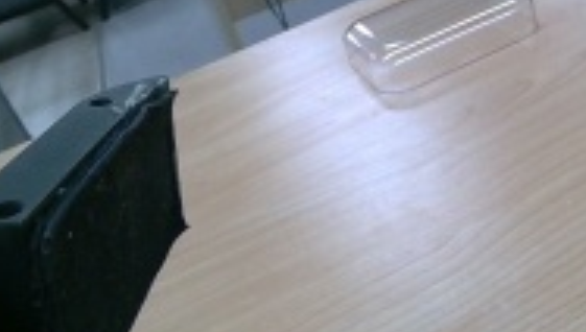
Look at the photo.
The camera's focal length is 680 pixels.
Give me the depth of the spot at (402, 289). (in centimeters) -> 31.6 cm
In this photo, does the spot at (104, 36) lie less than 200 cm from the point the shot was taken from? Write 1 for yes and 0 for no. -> 0
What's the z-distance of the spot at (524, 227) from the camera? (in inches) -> 12.5 in
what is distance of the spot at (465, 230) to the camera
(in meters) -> 0.332 m
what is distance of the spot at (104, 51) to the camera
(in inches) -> 113.4 in
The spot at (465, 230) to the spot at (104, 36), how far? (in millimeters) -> 2927 mm
